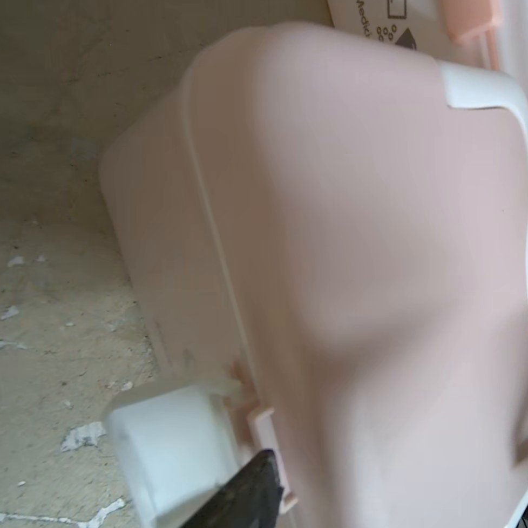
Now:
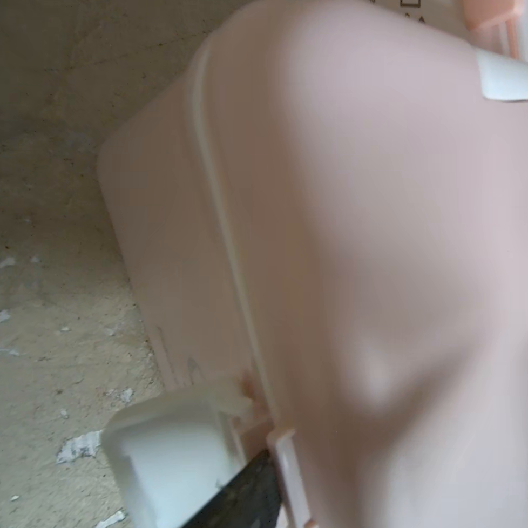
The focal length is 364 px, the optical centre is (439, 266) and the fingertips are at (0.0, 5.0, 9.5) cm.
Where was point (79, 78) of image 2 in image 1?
[82, 90]
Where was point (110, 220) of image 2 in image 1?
[111, 221]
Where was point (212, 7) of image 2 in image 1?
[209, 22]
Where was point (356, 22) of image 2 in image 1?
[322, 47]
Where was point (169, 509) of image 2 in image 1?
[166, 485]
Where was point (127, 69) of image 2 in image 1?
[127, 81]
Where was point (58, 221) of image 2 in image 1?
[63, 223]
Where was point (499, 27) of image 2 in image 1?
[479, 37]
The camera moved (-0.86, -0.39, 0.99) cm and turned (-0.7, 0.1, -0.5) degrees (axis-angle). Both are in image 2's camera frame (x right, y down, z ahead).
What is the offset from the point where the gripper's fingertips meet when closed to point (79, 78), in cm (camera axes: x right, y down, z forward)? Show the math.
Match in image 1: (82, 90)
Lens distortion: small
Corrected for the turn = (82, 90) rotated by (0.7, -0.1, 0.5) degrees = (80, 81)
Parallax in y = 81 - 78 = 3 px, too small to triangulate
Depth ≈ 15.6 cm
Right of the camera ≈ -15.5 cm
Down from the camera ≈ -7.6 cm
Offset = (right, down, depth) - fingertips = (-15.5, -7.6, 15.6) - (0.0, 5.0, 9.5) = (-15.5, -12.6, 6.1) cm
Between the fingers? no
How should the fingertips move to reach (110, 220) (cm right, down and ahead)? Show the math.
Match in image 1: (111, 221)
Lens distortion: small
Corrected for the turn = (111, 221) rotated by (0.7, -0.1, 0.5) degrees = (110, 214)
Parallax in y = 214 - 220 = -6 px, too small to triangulate
Depth ≈ 16.4 cm
Right of the camera = (x - centre x) · depth / focal length = (110 - 439) · 16.4 / 364 = -14.8 cm
Down from the camera = (y - centre y) · depth / focal length = (220 - 266) · 16.4 / 364 = -2.1 cm
Offset = (right, down, depth) - fingertips = (-14.8, -2.1, 16.4) - (0.0, 5.0, 9.5) = (-14.8, -7.1, 6.9) cm
Between the fingers? no
